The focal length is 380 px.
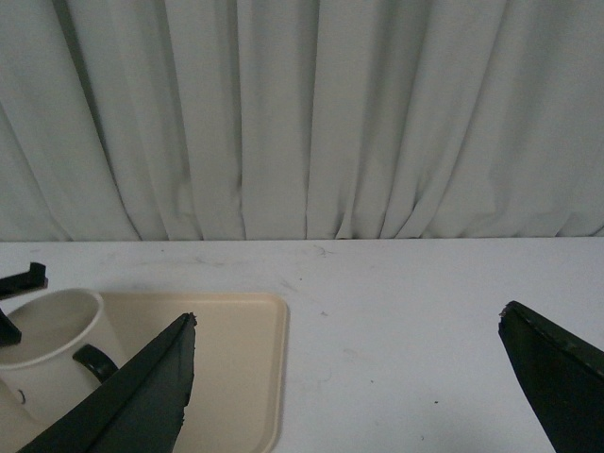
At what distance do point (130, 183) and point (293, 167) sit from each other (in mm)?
251

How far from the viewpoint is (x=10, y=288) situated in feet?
0.984

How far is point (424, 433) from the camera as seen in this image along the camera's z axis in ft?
1.124

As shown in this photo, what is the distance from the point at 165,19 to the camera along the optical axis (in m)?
0.440

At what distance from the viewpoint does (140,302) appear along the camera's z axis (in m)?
0.499

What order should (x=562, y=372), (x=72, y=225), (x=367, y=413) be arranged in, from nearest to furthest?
(x=562, y=372)
(x=367, y=413)
(x=72, y=225)

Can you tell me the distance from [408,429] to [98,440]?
347 mm

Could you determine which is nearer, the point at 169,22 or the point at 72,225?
the point at 169,22

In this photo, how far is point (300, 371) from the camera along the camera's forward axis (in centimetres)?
40.2

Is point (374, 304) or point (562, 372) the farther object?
point (374, 304)

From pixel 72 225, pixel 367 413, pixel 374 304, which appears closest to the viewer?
pixel 367 413

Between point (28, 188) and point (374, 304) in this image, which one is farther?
point (28, 188)

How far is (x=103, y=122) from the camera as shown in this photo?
51.7cm

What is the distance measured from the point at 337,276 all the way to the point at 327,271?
0.82 inches

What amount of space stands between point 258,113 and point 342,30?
142 millimetres

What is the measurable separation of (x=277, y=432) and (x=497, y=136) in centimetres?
46.1

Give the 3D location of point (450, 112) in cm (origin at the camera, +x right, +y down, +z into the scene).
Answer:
(19.2, -15.3, 48.4)

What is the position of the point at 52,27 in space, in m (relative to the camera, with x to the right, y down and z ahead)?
(-0.298, -0.243, 0.444)

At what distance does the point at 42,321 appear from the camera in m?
0.366

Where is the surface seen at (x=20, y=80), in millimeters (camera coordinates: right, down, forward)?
(-355, -190, 469)

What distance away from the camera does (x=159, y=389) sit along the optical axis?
79mm

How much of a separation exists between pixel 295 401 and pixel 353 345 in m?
0.098

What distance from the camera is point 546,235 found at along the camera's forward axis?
63.0cm
